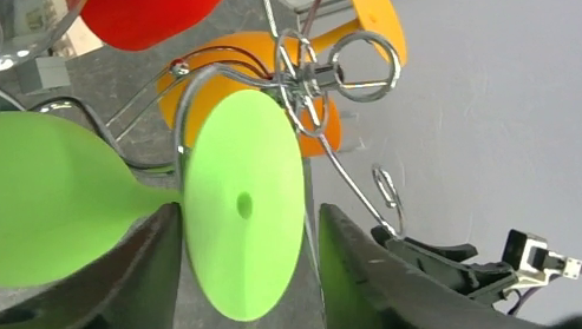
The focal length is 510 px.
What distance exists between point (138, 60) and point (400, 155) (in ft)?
1.72

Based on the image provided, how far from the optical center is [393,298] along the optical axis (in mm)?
81

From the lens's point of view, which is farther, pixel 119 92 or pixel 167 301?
pixel 119 92

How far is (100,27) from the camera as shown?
0.34 metres

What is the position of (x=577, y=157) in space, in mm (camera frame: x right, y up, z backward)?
(441, 12, -812)

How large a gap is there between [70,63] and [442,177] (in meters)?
0.64

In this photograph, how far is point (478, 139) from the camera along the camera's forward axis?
34.88 inches

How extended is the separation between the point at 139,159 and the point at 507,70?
0.63 metres

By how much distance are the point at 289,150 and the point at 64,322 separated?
5.11 inches

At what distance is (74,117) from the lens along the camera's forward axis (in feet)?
1.68

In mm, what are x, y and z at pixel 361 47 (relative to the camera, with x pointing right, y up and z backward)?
(138, 232, -1013)

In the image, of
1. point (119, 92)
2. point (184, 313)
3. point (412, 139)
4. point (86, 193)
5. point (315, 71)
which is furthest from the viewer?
point (412, 139)

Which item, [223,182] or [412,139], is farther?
[412,139]

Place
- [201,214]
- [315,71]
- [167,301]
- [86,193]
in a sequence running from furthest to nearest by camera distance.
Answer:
[315,71] → [86,193] → [201,214] → [167,301]

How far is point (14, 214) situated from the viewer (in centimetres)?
17.6

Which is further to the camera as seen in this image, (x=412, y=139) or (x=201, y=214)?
(x=412, y=139)

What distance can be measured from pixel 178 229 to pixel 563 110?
841 mm

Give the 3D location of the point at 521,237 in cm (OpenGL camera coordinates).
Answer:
(24.4, -7.8, -56.1)

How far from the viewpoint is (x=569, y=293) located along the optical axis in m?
0.80

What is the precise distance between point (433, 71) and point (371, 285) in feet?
2.96

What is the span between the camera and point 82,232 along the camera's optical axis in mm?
179

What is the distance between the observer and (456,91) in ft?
3.00

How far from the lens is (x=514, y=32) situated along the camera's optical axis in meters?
0.88
